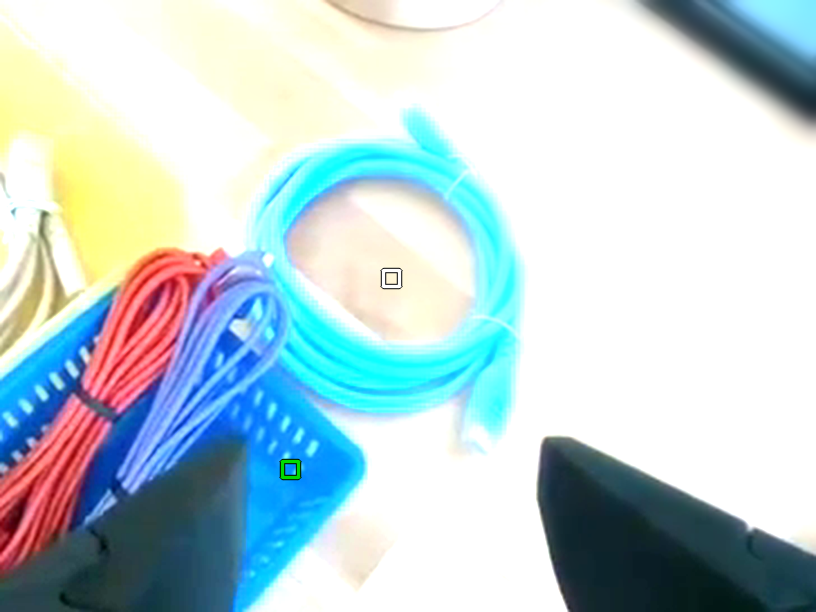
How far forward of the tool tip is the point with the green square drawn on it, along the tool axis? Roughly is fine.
7 in

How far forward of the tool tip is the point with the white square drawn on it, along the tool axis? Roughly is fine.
10 in

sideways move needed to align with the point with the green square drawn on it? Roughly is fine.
left 1 in

